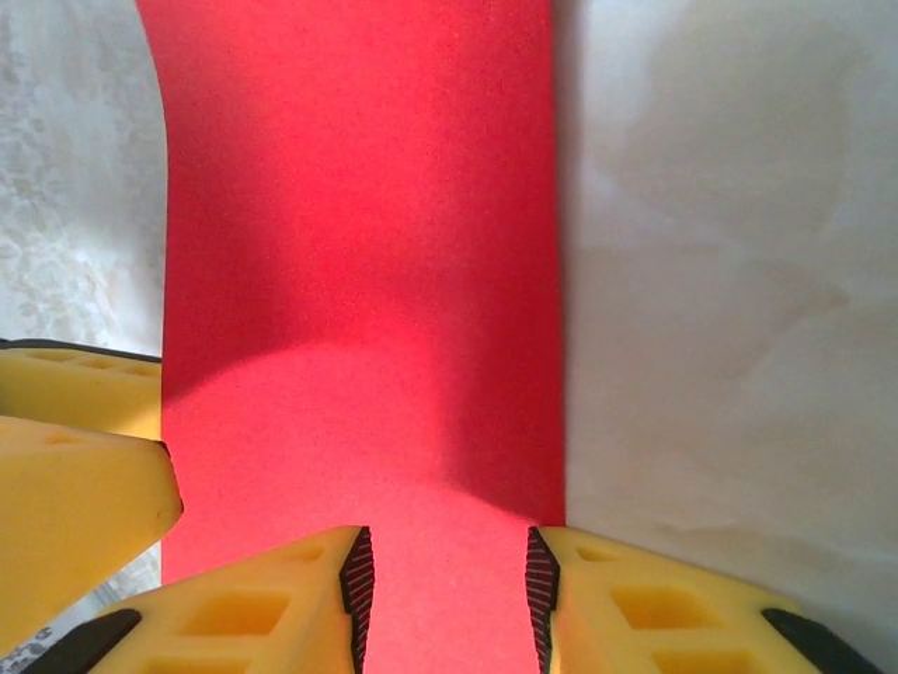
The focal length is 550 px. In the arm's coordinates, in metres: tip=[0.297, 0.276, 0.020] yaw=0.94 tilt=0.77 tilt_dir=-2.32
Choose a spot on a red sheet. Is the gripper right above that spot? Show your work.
Red sheet: at (362, 305)
Spot straight below the gripper: (481, 530)
Offset right in the image ~ -0.026 m
Offset up in the image ~ 0.038 m
Image right, in the arm's axes = (cos(yaw), sin(yaw)) = (cos(0.94), sin(0.94)) = (0.590, 0.808)
Image up, in the arm's axes = (-sin(yaw), cos(yaw)) = (-0.808, 0.590)
Move = offset right * image right + offset up * image up = -0.026 * (0.590, 0.808) + 0.038 * (-0.808, 0.590) = (-0.046, 0.001) m
Target = tip + move = (0.297, 0.276) + (-0.046, 0.001) = (0.251, 0.277) m
Length of the move = sqrt((-0.046)**2 + 0.001**2) = 0.046 m
Lined up (within 0.02 m)? 0.046 >= 0.02, so no
